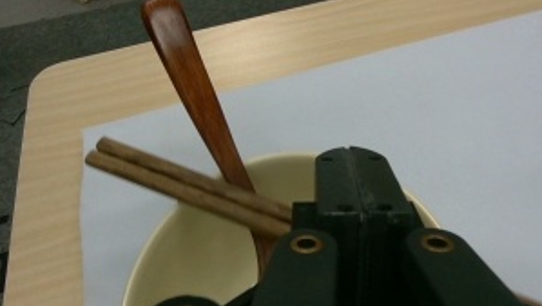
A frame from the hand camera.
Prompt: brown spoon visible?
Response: yes

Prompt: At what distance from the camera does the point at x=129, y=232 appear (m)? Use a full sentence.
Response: The estimated depth of the point at x=129, y=232 from the camera is 0.237 m.

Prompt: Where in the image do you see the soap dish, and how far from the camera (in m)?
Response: I don't see the soap dish anywhere in the frame.

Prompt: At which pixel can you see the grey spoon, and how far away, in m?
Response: There isn't a grey spoon in this view.

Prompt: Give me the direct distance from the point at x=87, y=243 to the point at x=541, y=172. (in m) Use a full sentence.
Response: The distance from the point at x=87, y=243 to the point at x=541, y=172 is 0.270 m.

